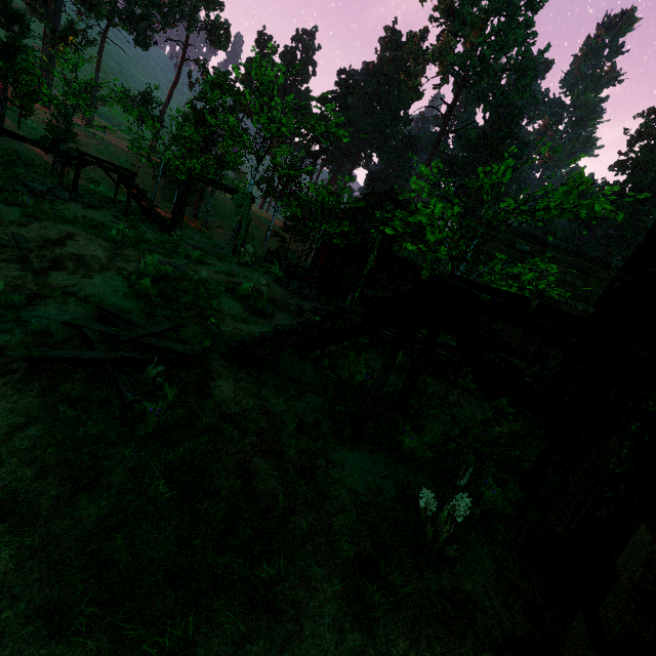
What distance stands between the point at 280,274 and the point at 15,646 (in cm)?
1539

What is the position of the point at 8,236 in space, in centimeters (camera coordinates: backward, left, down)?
(-740, 721, -207)

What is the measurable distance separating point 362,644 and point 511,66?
60.0 meters

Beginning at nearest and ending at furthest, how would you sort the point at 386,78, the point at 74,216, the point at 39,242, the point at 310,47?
the point at 39,242 < the point at 74,216 < the point at 386,78 < the point at 310,47

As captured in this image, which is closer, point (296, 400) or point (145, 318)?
point (296, 400)

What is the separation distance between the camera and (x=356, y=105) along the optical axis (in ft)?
204

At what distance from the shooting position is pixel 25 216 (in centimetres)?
872

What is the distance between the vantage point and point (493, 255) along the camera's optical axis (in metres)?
20.3

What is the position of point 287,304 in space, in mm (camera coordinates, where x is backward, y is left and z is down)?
(-11148, 1376, -784)

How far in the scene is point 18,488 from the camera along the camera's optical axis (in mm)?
2418

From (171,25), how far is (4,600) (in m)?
60.8

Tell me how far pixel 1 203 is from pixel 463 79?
59.5 m

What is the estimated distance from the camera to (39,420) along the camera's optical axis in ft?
9.68

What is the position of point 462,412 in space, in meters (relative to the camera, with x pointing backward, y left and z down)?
(-6.80, -2.80, 1.75)

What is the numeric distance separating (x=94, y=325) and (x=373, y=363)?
5.54 metres

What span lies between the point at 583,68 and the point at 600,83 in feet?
20.5

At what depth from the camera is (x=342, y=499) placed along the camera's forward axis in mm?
3176

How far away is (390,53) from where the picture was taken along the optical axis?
188 ft

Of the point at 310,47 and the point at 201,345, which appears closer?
the point at 201,345

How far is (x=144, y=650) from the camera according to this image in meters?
1.90

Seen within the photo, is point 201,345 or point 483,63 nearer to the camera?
point 201,345

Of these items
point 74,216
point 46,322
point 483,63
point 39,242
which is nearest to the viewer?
point 46,322

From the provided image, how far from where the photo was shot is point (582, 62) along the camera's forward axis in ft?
235
